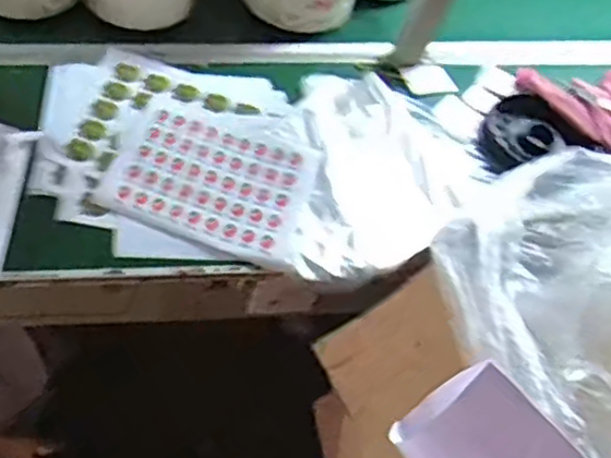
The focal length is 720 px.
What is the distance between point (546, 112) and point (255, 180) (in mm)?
424

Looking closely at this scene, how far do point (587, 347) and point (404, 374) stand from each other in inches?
7.13

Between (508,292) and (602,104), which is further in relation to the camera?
(602,104)

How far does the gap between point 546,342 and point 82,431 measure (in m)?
0.931

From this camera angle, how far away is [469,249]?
66.5 centimetres

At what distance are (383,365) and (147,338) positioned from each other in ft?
2.086

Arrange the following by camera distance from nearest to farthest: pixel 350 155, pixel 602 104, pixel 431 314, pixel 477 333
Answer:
1. pixel 477 333
2. pixel 431 314
3. pixel 350 155
4. pixel 602 104

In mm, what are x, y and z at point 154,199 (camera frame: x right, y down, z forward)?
(-183, -36, 843)

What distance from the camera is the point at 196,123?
932mm

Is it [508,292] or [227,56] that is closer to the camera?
[508,292]

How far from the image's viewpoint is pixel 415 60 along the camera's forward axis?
1.086 meters

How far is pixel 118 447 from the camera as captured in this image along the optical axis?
130.0 centimetres

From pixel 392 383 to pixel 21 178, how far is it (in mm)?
462

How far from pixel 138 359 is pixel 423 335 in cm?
71.4

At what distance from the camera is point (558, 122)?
1064mm

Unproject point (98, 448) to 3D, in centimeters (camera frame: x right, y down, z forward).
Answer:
(-38.2, 40.2, 129.3)

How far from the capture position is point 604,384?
610 millimetres

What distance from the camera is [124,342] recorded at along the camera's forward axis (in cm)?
129.0

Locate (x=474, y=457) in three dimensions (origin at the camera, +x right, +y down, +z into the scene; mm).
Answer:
(80, 116, 408)

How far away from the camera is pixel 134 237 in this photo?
816mm

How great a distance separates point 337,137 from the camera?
0.974 metres

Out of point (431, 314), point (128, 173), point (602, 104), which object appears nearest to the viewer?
point (431, 314)
